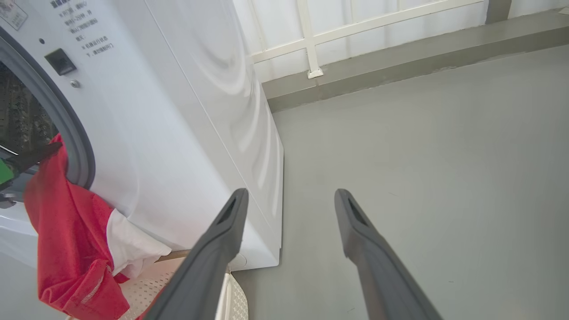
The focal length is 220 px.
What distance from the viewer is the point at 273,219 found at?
51.5 cm

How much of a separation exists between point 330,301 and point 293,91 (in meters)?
0.91

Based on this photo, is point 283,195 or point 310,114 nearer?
point 283,195

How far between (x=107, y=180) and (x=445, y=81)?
116.7cm

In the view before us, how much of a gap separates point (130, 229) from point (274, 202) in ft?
0.97

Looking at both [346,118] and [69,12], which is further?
[346,118]

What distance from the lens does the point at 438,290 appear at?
1.285 feet

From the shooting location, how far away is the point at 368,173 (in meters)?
0.64

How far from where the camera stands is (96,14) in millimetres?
175

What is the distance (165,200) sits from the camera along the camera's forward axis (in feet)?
1.09

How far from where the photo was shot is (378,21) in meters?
1.00

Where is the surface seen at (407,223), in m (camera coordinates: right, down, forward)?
(0.287, 0.105, 0.499)

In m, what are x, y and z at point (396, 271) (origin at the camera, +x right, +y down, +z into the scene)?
(0.034, 0.028, 0.066)

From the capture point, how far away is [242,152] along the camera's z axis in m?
0.40

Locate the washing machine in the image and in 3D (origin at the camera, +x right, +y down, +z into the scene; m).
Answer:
[178,115], at (-0.114, -0.069, 0.239)

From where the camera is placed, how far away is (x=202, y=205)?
1.115 ft

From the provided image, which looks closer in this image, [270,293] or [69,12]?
[69,12]

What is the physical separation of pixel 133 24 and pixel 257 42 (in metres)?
1.07
